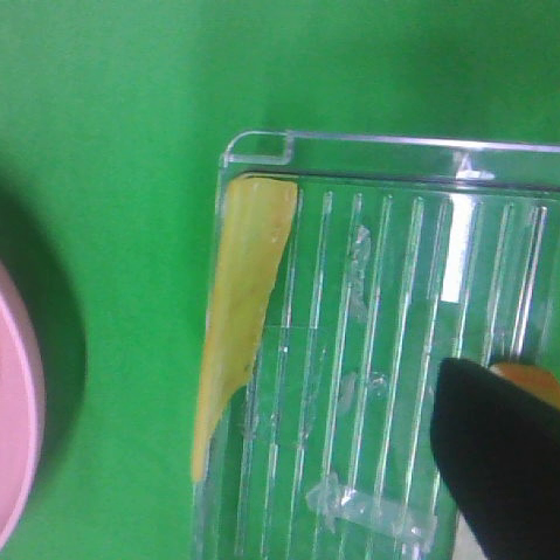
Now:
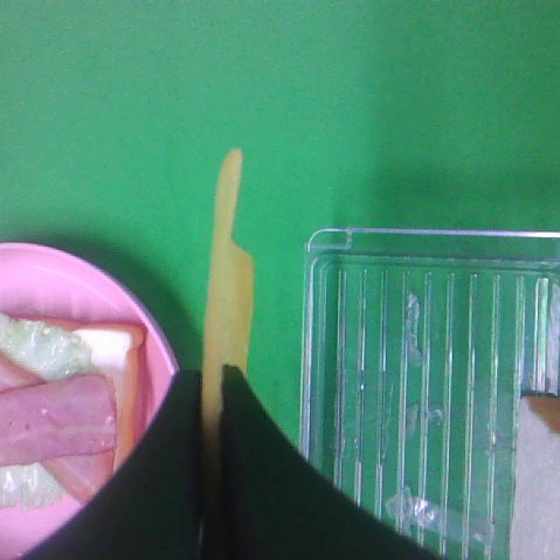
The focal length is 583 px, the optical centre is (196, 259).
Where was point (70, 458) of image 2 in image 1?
out of view
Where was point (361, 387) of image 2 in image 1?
[285, 349]
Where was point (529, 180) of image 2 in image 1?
[539, 66]
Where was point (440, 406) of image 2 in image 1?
[384, 373]
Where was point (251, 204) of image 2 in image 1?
[142, 82]
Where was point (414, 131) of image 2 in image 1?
out of view
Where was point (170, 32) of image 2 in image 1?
out of view
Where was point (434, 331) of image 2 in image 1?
[387, 276]
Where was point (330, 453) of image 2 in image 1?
[238, 432]
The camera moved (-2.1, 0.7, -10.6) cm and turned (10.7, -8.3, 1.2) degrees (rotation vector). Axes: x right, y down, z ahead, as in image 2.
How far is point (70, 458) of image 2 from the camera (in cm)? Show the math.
Match in image 1: out of view, so can't triangulate
Depth ≈ 33.3 cm
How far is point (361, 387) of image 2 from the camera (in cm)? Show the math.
Match in image 1: (285, 349)
Lens distortion: small
With the camera's turn undone = (285, 349) rotated by (-10.7, 8.3, -1.2) degrees = (384, 468)
Shift in y = 468 − 387 = 81 px
Pixels from centre = 468 − 259 = 209 px
Depth = (focal length × move down − pixels from centre × move ahead) ÷ shift = (583 × 0.7 − 209 × (-10.6)) ÷ 81 = (408.1 − (-2215.4)) ÷ 81 = 2623.5 ÷ 81 = 32.4 cm
